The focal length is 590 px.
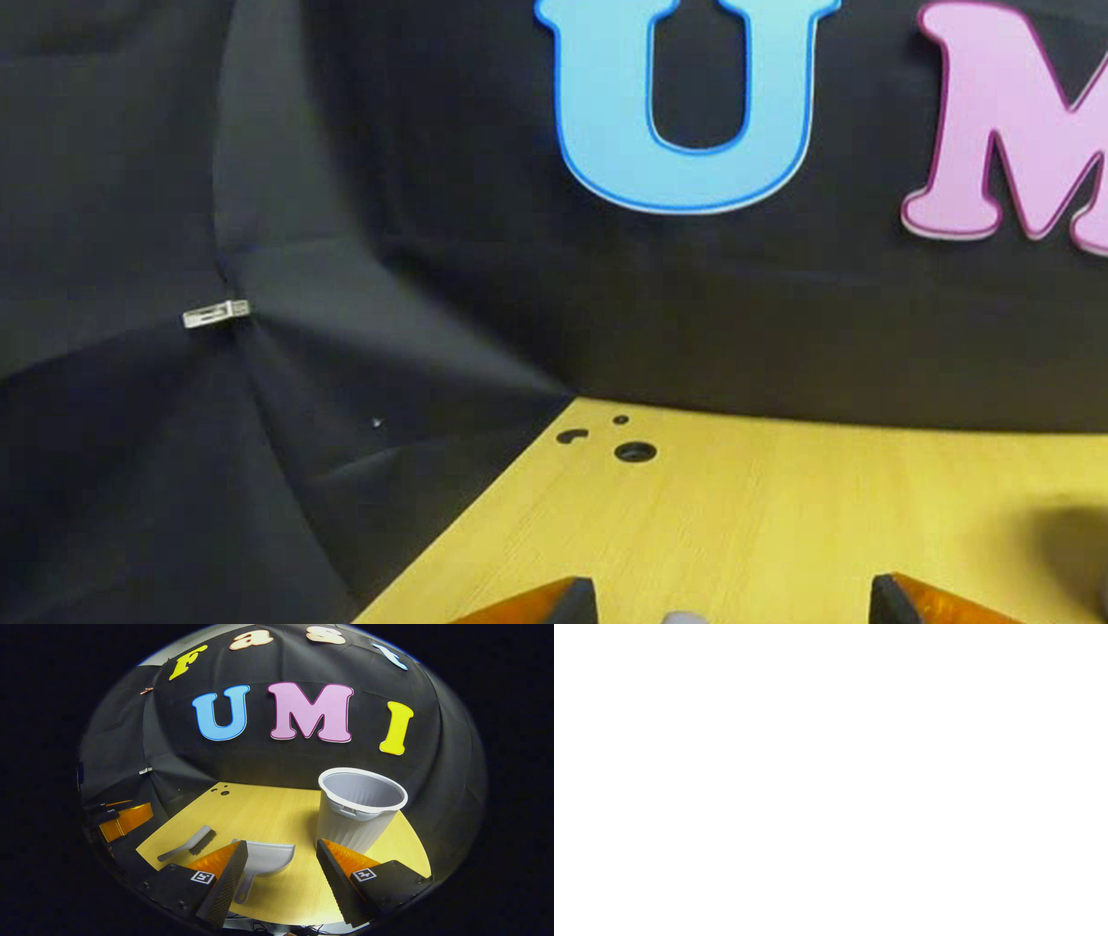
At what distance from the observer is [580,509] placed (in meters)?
0.626

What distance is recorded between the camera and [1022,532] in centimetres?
43.7

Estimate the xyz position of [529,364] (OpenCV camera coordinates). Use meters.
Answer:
(-0.037, 0.084, 0.832)

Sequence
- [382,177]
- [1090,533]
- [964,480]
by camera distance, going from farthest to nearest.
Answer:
[382,177], [964,480], [1090,533]

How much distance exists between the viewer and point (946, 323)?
0.565 m

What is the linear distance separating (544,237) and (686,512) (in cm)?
41.1

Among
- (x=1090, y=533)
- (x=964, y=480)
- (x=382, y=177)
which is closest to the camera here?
(x=1090, y=533)

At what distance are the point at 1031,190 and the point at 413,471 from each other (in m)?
0.932

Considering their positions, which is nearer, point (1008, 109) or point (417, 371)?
point (1008, 109)

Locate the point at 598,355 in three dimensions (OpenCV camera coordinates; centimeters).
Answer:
(5.9, 6.6, 78.1)

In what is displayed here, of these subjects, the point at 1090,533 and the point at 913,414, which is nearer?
the point at 1090,533

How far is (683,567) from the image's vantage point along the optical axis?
51.6 centimetres

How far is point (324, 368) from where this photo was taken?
767 mm

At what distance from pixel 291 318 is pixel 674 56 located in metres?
0.599

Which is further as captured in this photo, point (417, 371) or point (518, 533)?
point (417, 371)

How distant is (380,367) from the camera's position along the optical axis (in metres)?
0.812

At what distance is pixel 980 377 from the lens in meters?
0.569

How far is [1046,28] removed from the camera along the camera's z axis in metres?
0.383

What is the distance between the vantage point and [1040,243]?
476 millimetres

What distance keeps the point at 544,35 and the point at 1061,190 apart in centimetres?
62.7

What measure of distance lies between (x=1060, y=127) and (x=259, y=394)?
3.381ft

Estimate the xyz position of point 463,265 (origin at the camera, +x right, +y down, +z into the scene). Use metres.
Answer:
(-0.126, -0.069, 0.794)

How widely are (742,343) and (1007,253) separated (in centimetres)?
35.0
